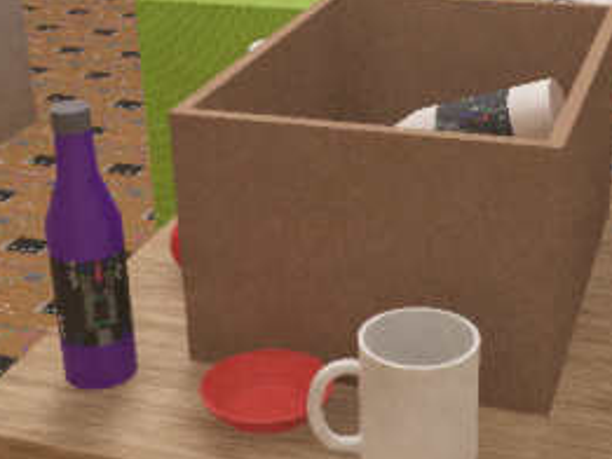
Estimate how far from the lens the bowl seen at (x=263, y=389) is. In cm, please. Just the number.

95.3

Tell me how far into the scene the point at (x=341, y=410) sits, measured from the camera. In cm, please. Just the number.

93.1

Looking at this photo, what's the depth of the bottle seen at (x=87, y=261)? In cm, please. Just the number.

92.4

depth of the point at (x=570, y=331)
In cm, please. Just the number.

100.6

